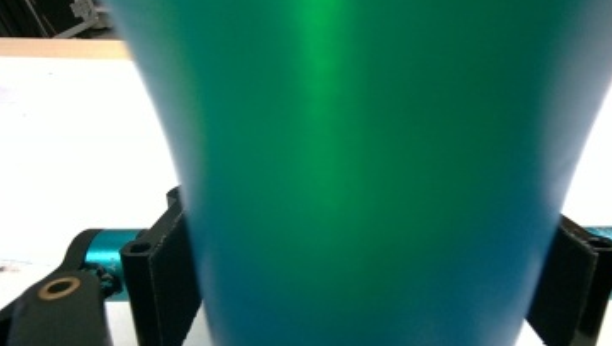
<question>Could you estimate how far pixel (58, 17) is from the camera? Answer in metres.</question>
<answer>2.098</answer>
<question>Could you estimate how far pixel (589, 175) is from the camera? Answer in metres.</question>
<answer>0.190</answer>
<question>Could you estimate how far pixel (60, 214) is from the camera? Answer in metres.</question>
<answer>0.190</answer>
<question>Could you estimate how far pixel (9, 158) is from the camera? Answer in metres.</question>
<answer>0.229</answer>
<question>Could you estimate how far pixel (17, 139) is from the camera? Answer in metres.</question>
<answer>0.244</answer>
